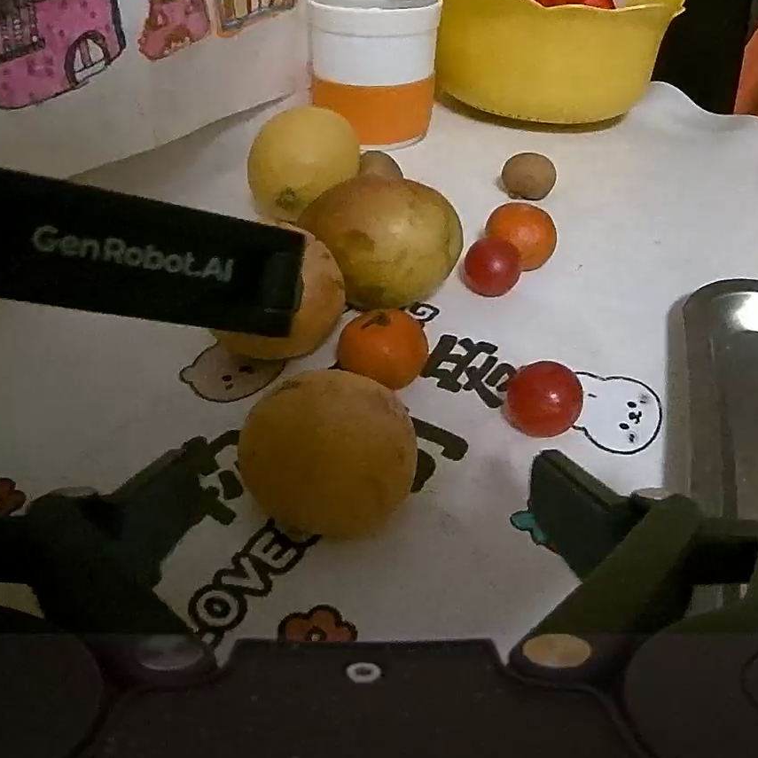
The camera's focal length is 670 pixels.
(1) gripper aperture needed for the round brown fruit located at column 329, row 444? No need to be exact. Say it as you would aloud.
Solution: five centimetres
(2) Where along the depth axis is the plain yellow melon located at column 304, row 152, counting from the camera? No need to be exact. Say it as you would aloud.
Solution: thirty centimetres
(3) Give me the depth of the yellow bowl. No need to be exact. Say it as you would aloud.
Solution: forty centimetres
